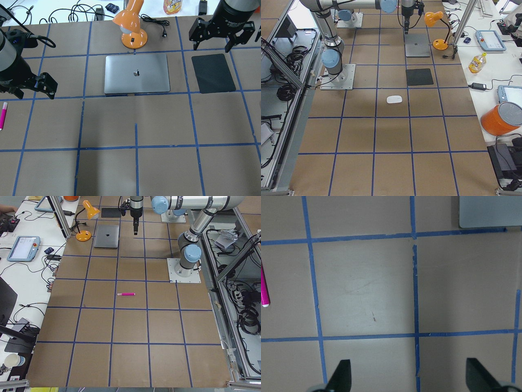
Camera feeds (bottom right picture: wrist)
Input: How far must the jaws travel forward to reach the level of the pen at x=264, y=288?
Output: 11.6 inches forward.
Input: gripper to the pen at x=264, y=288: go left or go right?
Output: It's left for the pen at x=264, y=288.
